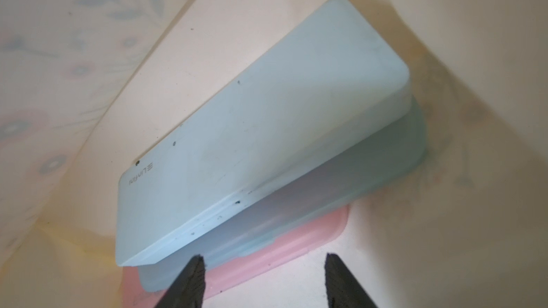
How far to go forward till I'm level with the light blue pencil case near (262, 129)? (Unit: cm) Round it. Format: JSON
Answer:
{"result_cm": 6}
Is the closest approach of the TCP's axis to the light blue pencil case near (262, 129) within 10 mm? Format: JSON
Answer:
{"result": false}
